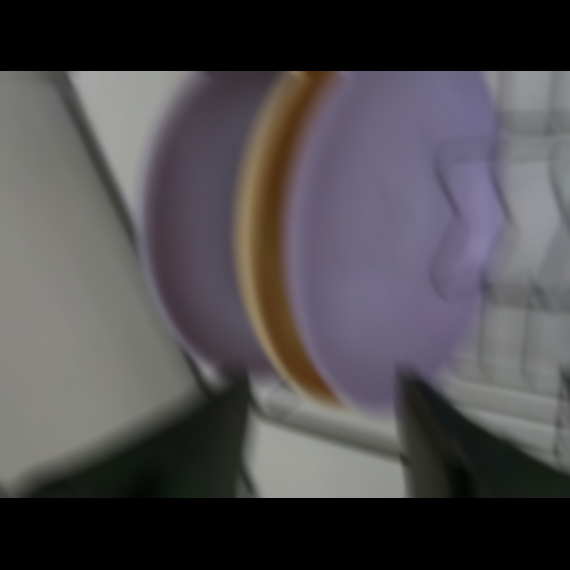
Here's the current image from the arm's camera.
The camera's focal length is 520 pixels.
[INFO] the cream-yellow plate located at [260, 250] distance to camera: 22 centimetres
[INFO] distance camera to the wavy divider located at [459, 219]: 31 centimetres
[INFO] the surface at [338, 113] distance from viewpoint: 22 centimetres
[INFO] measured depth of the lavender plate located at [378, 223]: 27 centimetres
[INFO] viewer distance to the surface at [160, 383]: 64 centimetres
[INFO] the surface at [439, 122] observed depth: 28 centimetres
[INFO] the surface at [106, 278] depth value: 64 centimetres
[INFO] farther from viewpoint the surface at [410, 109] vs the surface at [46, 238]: the surface at [46, 238]
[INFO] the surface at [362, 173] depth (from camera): 25 centimetres
